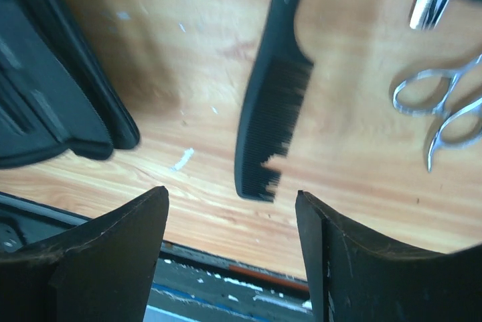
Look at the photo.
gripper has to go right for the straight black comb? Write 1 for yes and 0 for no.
1

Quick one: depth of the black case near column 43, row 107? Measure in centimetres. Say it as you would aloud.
twenty-two centimetres

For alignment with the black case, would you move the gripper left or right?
left

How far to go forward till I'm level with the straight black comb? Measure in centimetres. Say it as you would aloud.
six centimetres

